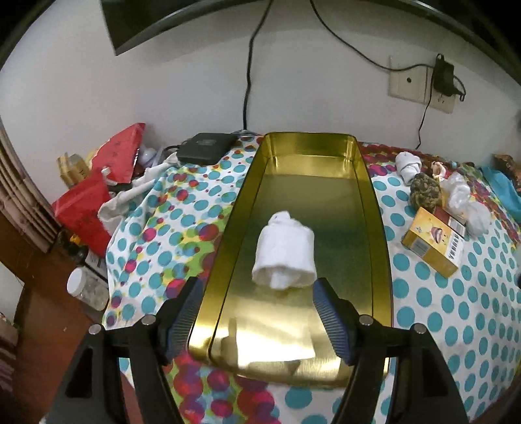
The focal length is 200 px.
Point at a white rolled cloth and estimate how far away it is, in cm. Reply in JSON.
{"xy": [285, 251], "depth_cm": 17.0}
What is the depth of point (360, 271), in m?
0.193
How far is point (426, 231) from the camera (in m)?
0.175
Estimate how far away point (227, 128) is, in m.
0.426
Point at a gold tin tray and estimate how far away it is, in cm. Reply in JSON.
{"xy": [374, 209], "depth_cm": 18.7}
